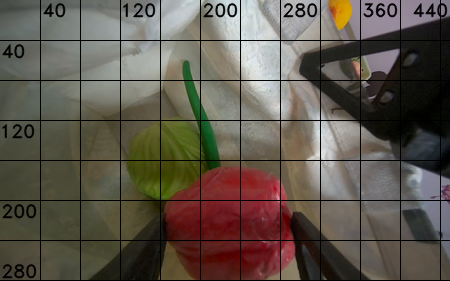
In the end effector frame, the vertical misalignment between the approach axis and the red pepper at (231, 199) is 2cm up.
